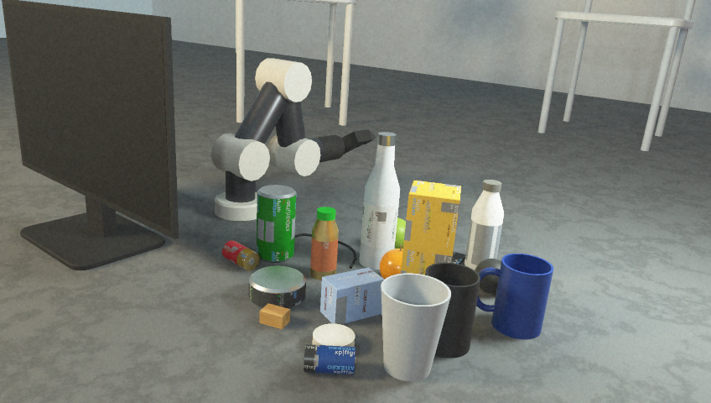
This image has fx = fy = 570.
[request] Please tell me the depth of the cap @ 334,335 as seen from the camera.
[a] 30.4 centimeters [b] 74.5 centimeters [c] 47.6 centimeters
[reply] b
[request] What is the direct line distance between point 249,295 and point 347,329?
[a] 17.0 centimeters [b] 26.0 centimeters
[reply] a
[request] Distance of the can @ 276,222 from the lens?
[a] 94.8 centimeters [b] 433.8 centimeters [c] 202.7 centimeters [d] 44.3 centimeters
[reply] a
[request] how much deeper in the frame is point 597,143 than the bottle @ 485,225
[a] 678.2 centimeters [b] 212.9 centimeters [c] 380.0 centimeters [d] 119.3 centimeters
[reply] d
